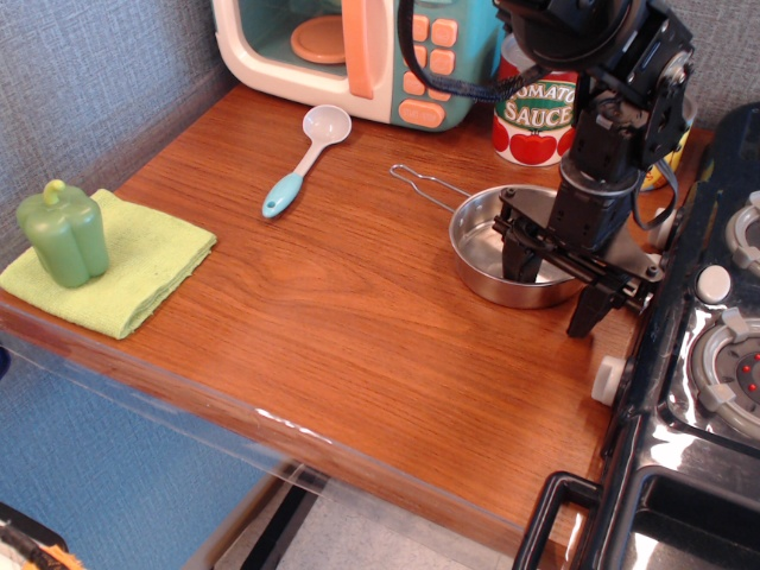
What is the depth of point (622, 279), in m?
0.397
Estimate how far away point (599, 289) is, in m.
0.399
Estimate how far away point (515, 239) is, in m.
0.424
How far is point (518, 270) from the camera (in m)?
0.438
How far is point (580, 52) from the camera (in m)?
0.255
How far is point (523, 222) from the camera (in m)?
0.425
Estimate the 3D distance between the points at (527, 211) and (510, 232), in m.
0.018
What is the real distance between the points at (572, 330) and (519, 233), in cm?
6.9
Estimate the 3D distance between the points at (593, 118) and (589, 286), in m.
0.101
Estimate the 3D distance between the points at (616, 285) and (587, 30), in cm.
18.4
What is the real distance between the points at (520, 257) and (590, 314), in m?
0.052
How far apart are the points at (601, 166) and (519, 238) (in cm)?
7.9
